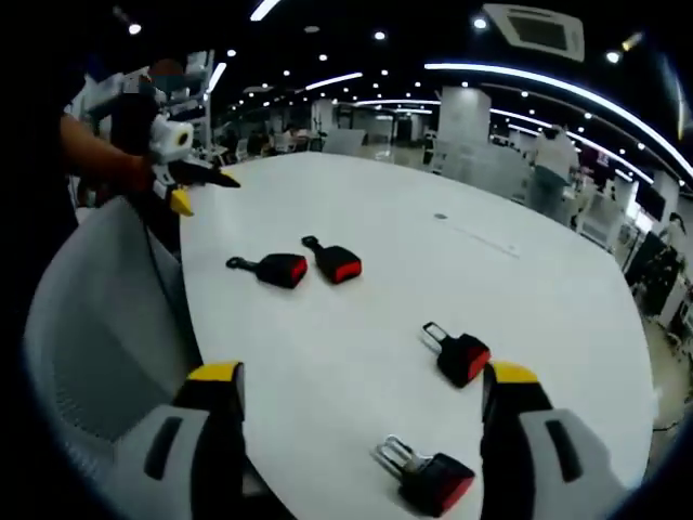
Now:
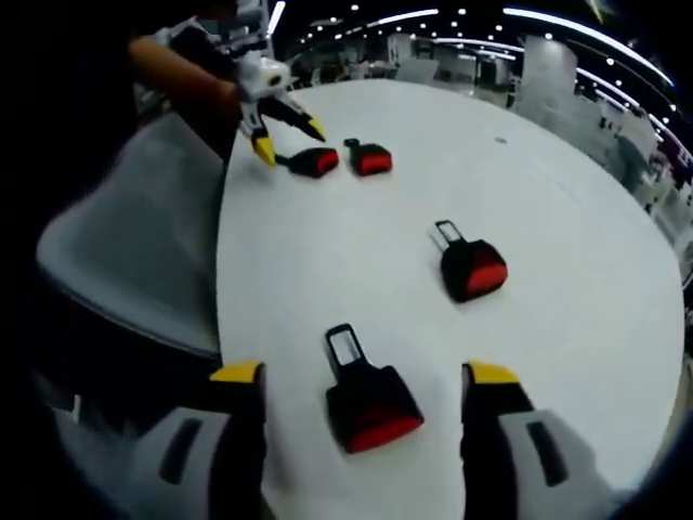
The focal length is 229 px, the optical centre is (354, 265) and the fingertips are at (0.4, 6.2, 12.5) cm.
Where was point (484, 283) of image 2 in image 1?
[478, 369]
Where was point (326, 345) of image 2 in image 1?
[379, 457]
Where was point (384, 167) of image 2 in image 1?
[356, 272]
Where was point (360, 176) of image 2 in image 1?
[332, 283]
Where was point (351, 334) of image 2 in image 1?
[396, 442]
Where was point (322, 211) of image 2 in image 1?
[309, 328]
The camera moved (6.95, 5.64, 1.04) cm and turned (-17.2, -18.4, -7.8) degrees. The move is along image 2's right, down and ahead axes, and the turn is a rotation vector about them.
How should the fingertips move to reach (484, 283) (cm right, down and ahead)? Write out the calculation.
In image 1: (478, 369)
Lens distortion: too large to triangulate
Depth: about 15.9 cm
Right of the camera: about 10.2 cm
Down from the camera: about 1.4 cm
From the fingertips = (right, down, depth) - fingertips = (10.2, 1.4, 15.9) - (0.4, 6.2, 12.5) = (9.8, -4.8, 3.4) cm
Between the fingers? no
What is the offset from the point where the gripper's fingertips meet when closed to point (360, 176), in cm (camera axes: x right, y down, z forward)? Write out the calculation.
In image 1: (332, 283)
Lens distortion: small
Without the rotation = (332, 283) rotated by (17.2, 18.4, 7.8) degrees = (410, 215)
Parallax in x = 410 - 360 = 50 px
Pixels from centre = 410 - 354 = 56 px
Depth = (focal length * move right - pixels from centre * move ahead) / parallax = (229 * 6.95 - 56 * 1.04) / 50 = (1591.55 - 58.24) / 50 = 1533.31 / 50 = 30.7 cm
Right of the camera: about 0.8 cm
Down from the camera: about -12.6 cm
From the fingertips = (right, down, depth) - fingertips = (0.8, -12.6, 30.7) - (0.4, 6.2, 12.5) = (0.4, -18.8, 18.2) cm
Between the fingers? no
